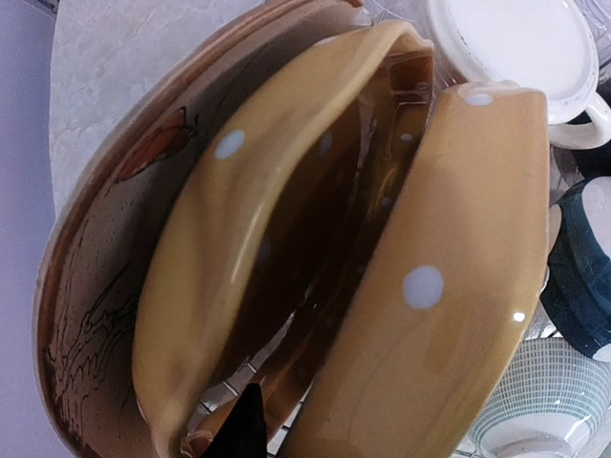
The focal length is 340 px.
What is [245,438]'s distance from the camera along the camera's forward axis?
0.209ft

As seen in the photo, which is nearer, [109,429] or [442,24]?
[109,429]

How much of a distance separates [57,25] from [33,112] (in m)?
0.103

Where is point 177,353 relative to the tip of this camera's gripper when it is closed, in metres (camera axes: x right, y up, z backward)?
(-0.021, 0.032, 0.047)

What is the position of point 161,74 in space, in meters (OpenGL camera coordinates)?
(-0.122, 0.130, -0.246)

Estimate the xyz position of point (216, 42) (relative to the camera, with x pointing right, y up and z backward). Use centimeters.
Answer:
(-1.5, 3.1, -4.8)

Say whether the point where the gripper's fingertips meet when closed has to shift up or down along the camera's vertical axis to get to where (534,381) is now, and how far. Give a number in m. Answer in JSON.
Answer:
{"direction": "down", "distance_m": 0.032}

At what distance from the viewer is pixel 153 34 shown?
245 millimetres

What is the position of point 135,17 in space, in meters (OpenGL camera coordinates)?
(-0.162, 0.200, -0.246)

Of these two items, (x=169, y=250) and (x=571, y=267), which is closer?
(x=169, y=250)

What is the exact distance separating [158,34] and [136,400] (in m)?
0.287

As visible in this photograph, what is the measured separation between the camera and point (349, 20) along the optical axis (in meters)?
0.093

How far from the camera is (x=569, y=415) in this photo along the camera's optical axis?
124 mm

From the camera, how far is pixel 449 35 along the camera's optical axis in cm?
11.7

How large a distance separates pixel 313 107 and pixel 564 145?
20.9 centimetres

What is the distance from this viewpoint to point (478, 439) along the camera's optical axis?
160 mm

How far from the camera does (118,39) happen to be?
24.9cm

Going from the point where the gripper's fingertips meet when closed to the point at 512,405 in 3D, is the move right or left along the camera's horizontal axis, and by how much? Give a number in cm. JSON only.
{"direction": "right", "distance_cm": 11.2}

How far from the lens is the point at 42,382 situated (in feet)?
0.134

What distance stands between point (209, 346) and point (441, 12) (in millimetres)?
150

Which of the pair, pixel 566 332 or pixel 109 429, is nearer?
pixel 109 429

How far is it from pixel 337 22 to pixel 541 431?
0.700 ft

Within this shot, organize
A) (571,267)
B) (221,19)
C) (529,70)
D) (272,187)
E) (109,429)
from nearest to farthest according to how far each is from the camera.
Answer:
1. (272,187)
2. (109,429)
3. (529,70)
4. (571,267)
5. (221,19)

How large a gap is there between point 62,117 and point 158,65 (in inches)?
4.69

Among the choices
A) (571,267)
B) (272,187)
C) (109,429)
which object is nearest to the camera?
(272,187)

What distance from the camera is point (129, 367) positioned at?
0.264ft

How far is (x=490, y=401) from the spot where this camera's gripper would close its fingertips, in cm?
13.1
